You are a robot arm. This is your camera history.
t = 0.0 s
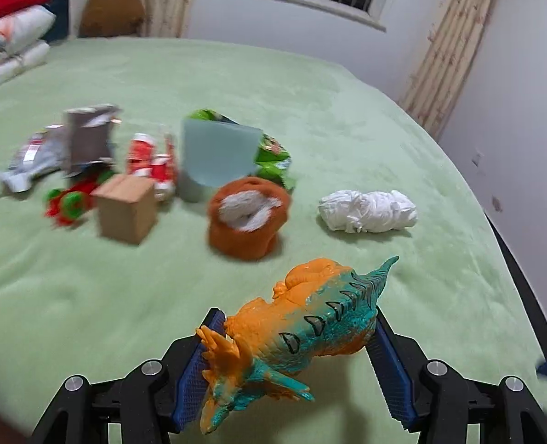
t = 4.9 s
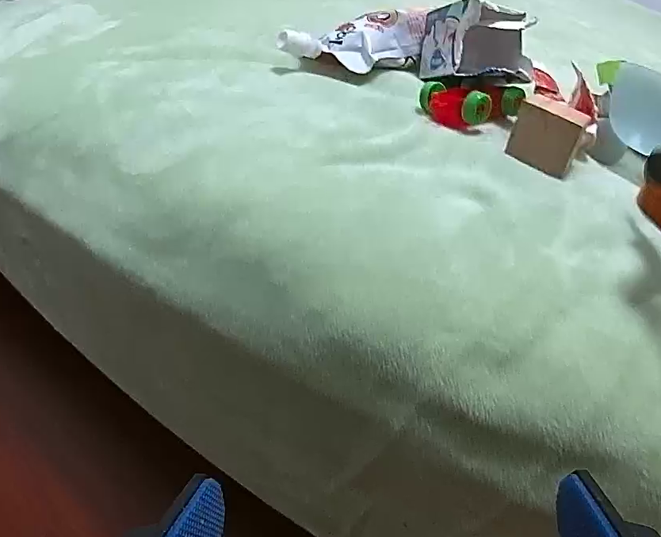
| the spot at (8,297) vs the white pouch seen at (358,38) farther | the spot at (8,297) |
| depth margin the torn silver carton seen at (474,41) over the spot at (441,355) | 9.3 cm |
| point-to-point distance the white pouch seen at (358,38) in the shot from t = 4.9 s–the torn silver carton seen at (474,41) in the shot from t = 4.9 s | 8.0 cm |
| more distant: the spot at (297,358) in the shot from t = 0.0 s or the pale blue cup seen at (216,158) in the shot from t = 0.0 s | the pale blue cup seen at (216,158) in the shot from t = 0.0 s |
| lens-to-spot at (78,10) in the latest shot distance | 55.6 cm |
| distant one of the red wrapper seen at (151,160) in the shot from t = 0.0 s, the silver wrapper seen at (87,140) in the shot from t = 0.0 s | the red wrapper |
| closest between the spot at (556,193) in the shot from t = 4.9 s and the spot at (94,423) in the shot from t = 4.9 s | the spot at (556,193) in the shot from t = 4.9 s |
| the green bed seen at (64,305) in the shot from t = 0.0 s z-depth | 12.9 cm |
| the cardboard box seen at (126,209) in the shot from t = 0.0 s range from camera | 16.4 cm |
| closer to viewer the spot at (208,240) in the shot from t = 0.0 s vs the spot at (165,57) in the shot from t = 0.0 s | the spot at (208,240) in the shot from t = 0.0 s |
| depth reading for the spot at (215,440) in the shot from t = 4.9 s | 32.1 cm |
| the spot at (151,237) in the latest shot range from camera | 24.1 cm |
